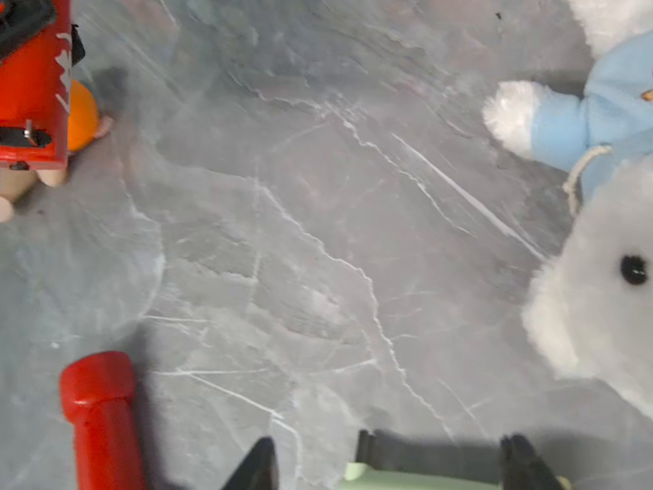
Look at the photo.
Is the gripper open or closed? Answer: It looks open
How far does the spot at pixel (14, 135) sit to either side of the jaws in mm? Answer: From here, 143 millimeters left.
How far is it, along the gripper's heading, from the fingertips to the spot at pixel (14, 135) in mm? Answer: About 102 millimeters, forward only.
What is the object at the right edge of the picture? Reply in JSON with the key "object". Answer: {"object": "white plush toy in light blue clothing"}
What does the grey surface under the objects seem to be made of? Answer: Marble or a marble-look material
